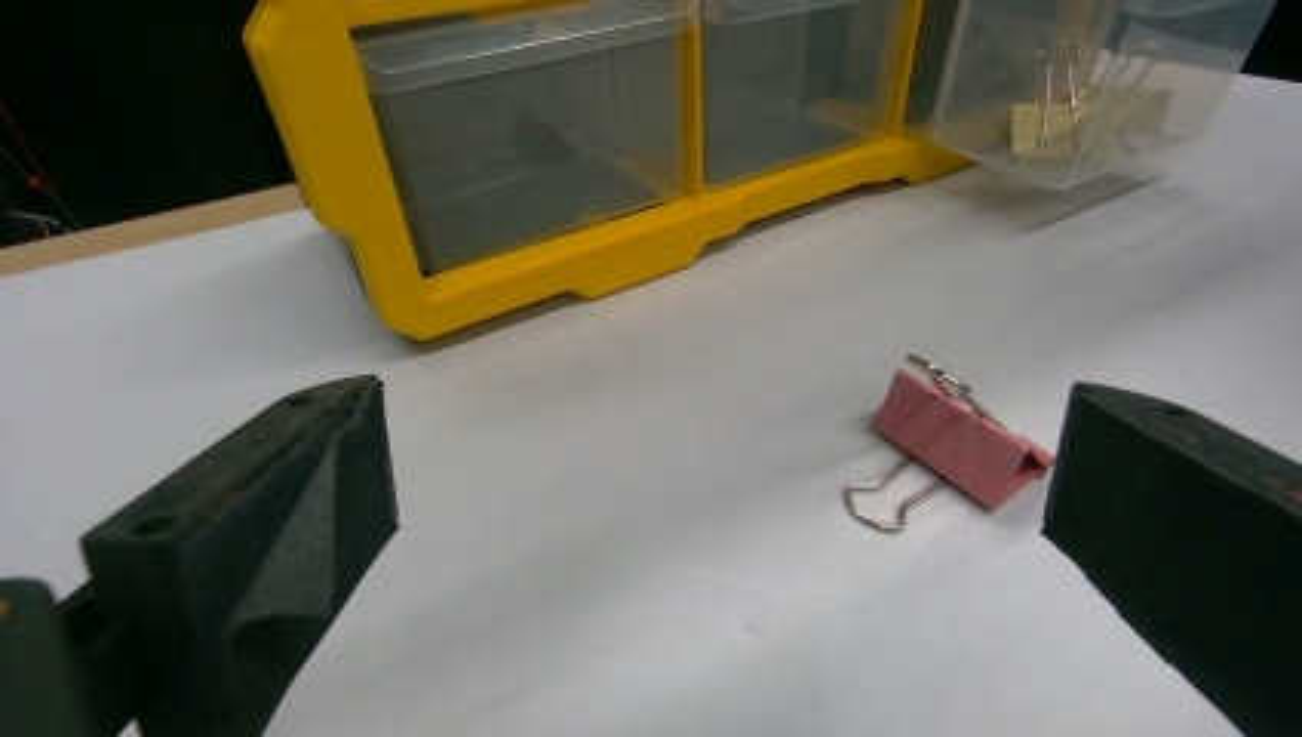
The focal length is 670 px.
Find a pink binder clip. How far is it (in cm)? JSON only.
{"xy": [984, 462], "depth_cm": 17.8}
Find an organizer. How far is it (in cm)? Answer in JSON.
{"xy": [1088, 81], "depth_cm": 25.6}
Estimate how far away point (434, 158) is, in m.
0.217
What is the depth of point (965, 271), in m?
0.279
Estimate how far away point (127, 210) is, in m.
1.032
